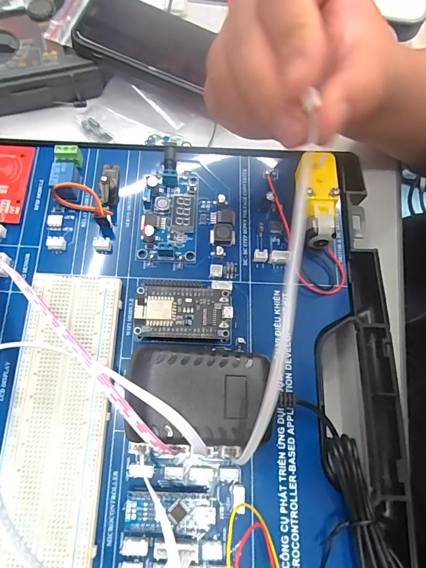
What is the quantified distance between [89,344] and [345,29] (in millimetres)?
199

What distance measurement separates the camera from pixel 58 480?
192 mm

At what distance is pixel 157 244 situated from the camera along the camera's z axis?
0.250 metres

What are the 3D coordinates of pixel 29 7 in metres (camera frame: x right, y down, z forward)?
(-0.154, -0.231, 0.310)

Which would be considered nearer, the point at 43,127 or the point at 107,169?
the point at 107,169

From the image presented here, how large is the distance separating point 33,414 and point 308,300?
0.180 metres

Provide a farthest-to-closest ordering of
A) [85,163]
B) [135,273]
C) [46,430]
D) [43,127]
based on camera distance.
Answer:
1. [43,127]
2. [85,163]
3. [135,273]
4. [46,430]

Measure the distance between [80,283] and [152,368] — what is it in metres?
0.079

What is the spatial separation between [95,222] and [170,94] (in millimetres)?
140

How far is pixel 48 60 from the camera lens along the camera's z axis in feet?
0.976

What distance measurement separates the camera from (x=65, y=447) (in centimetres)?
19.7

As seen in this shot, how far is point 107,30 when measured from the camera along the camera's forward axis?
12.31 inches

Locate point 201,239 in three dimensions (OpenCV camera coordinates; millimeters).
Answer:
(-8, -30, 254)

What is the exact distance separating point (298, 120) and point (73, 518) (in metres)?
0.214

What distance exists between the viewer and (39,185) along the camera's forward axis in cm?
25.9

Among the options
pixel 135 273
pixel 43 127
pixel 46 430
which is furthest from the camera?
pixel 43 127

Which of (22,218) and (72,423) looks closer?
(72,423)

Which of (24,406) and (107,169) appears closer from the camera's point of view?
(24,406)

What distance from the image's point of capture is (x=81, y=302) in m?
0.225

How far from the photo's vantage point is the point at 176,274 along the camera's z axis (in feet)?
0.805

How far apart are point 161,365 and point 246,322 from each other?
71 millimetres

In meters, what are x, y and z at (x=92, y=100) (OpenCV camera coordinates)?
(-0.106, -0.160, 0.326)

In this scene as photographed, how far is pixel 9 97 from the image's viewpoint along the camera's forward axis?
0.299m
